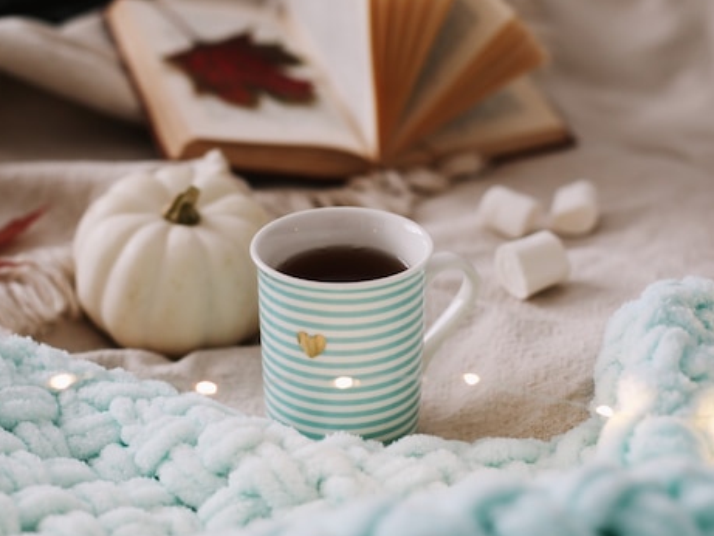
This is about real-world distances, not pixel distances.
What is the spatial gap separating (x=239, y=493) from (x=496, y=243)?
0.47m

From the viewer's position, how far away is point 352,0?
1.06 m

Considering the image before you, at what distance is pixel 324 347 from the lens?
0.66m

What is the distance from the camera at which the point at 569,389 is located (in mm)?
769

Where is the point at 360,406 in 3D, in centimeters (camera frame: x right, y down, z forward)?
(0, 9, 68)

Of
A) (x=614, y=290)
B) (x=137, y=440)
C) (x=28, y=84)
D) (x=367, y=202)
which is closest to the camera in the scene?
(x=137, y=440)

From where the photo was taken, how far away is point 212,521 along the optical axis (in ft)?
1.94

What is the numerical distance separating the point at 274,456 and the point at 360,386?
0.08m

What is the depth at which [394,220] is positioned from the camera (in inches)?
28.5

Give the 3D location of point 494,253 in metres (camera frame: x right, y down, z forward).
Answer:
(0.13, -0.01, 0.97)

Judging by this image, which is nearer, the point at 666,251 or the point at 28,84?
the point at 666,251

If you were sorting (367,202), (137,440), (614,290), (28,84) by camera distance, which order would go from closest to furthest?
(137,440)
(614,290)
(367,202)
(28,84)

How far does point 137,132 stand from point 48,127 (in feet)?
0.34

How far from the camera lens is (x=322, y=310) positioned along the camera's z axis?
2.14ft

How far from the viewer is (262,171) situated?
3.52 ft

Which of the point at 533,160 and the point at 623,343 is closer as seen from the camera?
the point at 623,343

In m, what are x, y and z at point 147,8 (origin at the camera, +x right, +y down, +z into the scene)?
(-0.27, -0.34, 1.33)

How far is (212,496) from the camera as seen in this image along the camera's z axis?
0.61 m

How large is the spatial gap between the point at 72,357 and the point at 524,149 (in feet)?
2.05

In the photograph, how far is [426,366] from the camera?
782 millimetres

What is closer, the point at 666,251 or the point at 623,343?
the point at 623,343

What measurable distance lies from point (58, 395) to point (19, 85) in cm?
67

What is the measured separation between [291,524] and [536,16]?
1.00 m
